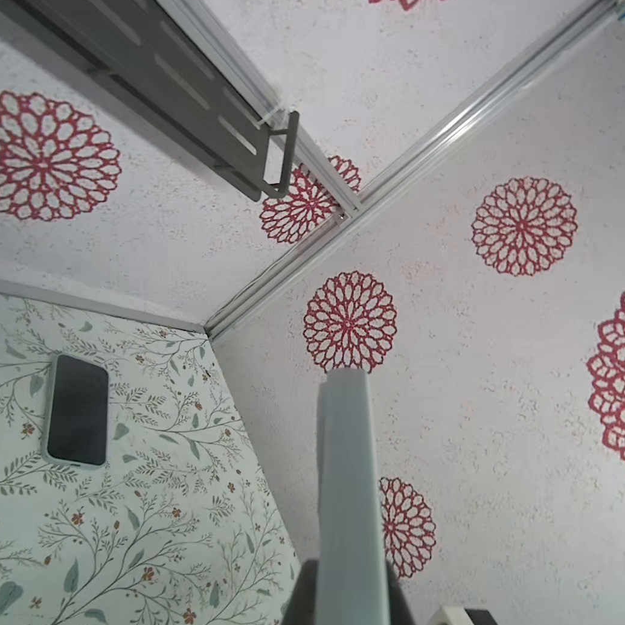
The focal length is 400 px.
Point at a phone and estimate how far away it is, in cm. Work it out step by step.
Pixel: (76, 409)
Edge pixels: (73, 464), (80, 359)
Size in pixels = sqrt((80 - 73)^2 + (464 - 359)^2) = 105 px
True size: about 14.4 cm
Depth = focal length * true size / size in pixels = 400 * 14.4 / 105 = 54.9 cm
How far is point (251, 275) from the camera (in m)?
0.89
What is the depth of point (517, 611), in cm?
66.9
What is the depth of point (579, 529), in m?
0.65
